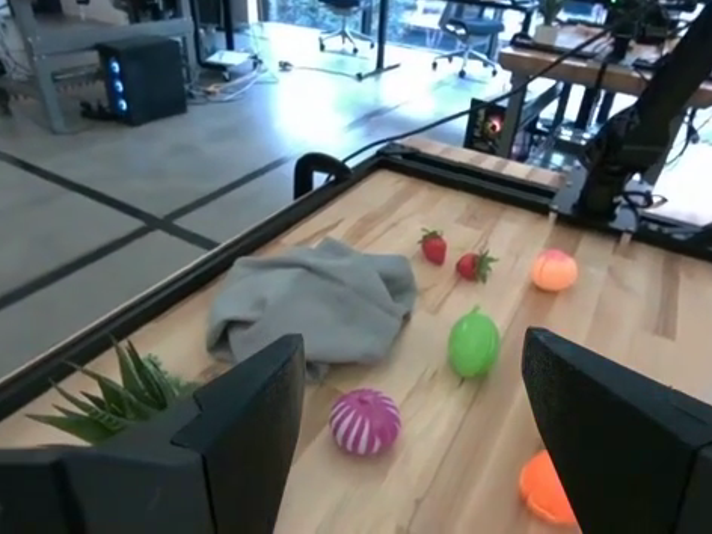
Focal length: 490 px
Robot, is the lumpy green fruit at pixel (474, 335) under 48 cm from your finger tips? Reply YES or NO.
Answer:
YES
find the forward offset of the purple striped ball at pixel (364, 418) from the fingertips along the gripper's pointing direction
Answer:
about 21.7 cm
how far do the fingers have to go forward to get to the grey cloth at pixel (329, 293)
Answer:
about 34.8 cm
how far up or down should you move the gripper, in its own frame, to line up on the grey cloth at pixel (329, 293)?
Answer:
down 13.3 cm
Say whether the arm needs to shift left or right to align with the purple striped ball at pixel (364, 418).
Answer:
left
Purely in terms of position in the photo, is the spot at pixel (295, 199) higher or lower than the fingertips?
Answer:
higher
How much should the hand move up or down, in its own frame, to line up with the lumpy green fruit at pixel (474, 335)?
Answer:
down 16.2 cm
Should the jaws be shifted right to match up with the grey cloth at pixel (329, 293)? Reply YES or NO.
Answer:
NO
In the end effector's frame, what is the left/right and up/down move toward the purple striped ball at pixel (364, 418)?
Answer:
left 1.3 cm and down 18.2 cm
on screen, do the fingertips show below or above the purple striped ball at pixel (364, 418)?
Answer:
above
